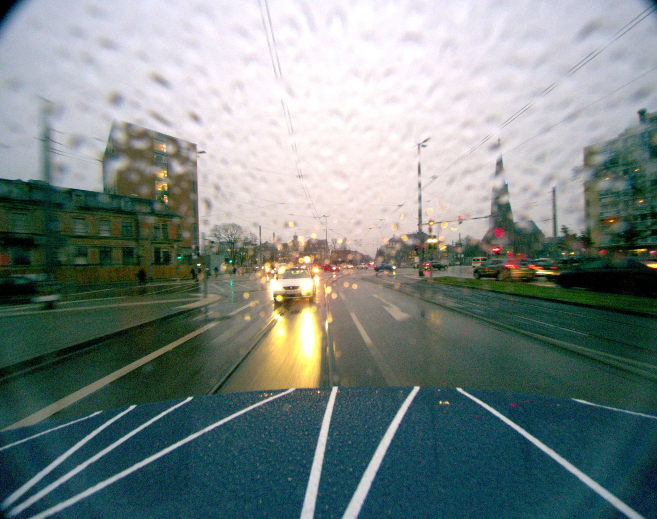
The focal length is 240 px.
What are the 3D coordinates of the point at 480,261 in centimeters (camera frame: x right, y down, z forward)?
(3151, 39, 4874)

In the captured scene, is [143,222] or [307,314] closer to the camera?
[307,314]

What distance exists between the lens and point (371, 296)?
11732mm

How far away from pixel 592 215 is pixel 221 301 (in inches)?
2592

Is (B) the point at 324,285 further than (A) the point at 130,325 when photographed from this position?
Yes

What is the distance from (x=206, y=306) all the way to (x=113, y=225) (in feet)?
132

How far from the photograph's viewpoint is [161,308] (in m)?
10.8

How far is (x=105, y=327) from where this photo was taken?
733cm

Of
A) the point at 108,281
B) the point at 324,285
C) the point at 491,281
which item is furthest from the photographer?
the point at 108,281

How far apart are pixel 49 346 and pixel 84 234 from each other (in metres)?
43.6

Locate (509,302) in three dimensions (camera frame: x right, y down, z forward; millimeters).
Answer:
(6875, 1634, 8890)

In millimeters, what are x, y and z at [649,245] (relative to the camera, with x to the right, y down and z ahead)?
(54648, -2399, 39361)

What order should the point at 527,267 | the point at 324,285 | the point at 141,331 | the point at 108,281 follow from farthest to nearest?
the point at 108,281 → the point at 324,285 → the point at 527,267 → the point at 141,331

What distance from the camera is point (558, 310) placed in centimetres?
728

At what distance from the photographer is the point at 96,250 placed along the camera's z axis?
37740 millimetres

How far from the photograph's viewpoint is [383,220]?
2314 cm

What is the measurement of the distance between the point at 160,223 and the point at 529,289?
50.3m

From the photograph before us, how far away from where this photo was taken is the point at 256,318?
26.1ft

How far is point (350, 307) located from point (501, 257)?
2010 inches

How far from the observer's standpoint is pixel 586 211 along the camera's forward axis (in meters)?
45.7

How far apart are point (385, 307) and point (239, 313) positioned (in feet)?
17.7

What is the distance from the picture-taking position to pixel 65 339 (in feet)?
19.9

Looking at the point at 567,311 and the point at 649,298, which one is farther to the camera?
the point at 649,298
